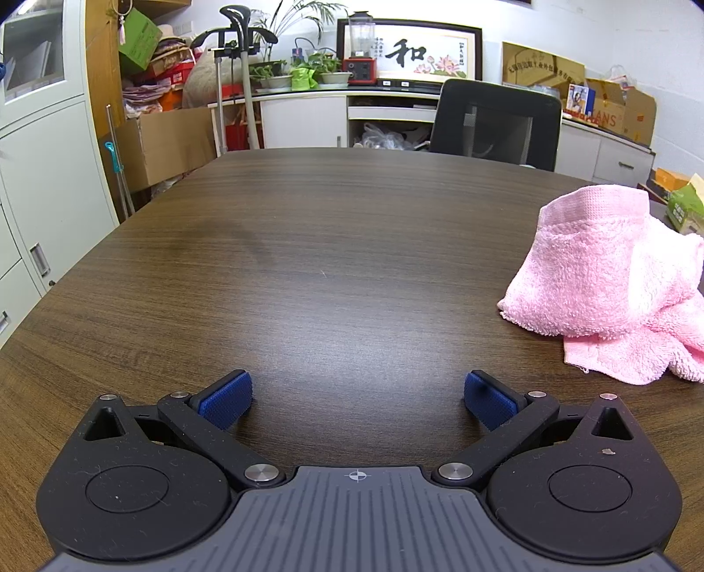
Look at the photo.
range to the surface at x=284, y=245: 0.263m
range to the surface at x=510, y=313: 0.191m
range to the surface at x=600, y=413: 0.075m
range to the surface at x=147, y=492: 0.048m
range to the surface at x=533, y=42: 1.327m
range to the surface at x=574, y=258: 0.160m
